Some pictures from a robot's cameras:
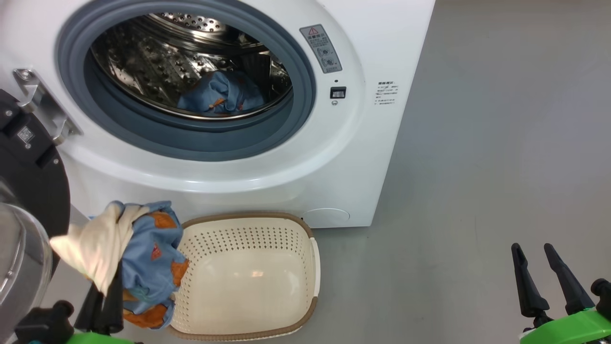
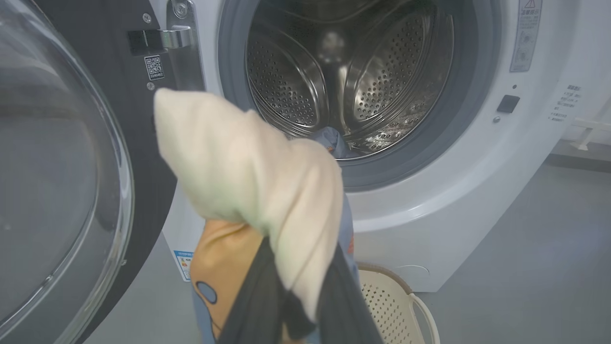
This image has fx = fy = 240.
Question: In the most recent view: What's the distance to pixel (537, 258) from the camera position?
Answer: Roughly 61.7 cm from the viewpoint.

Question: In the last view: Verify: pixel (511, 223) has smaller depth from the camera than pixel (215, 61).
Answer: nope

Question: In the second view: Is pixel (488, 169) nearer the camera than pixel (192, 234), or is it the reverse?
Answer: Pixel (488, 169) is closest.

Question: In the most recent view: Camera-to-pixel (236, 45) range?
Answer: Close to 24.2 cm.

